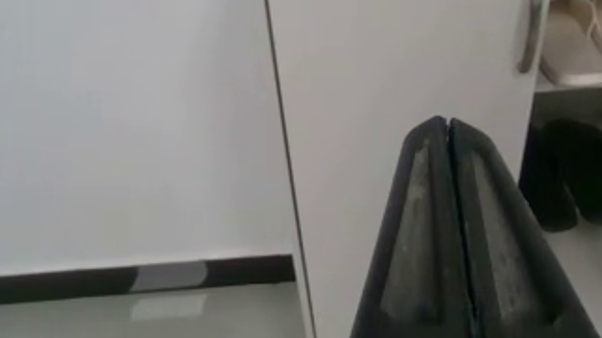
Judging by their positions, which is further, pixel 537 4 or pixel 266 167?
pixel 266 167

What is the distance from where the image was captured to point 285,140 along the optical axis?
63.8cm

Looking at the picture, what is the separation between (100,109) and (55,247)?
319 millimetres

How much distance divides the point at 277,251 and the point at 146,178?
27.3cm

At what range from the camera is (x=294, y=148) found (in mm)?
658

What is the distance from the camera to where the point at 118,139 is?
0.995 meters

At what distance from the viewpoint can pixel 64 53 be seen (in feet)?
2.957

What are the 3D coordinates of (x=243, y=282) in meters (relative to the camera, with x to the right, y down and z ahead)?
(-0.104, 0.218, 1.197)

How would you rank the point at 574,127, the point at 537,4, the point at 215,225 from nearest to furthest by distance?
1. the point at 537,4
2. the point at 574,127
3. the point at 215,225

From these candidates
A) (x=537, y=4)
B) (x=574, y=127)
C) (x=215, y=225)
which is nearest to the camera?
(x=537, y=4)

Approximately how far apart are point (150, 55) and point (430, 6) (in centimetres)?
48.0

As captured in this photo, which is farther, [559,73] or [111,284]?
[111,284]

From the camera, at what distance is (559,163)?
831mm

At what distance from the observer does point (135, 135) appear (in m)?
0.993

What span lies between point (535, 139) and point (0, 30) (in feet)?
2.499

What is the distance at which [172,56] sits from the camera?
0.906 metres

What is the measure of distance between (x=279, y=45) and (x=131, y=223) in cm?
63.1

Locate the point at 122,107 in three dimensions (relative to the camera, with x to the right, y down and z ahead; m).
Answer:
(-0.260, -0.092, 0.957)

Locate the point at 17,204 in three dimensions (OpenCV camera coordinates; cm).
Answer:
(-45.7, 5.8, 107.8)

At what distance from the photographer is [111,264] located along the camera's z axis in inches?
46.06

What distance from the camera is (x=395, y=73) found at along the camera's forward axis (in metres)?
0.601

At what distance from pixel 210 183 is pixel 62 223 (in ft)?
0.871

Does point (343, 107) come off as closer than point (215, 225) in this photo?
Yes
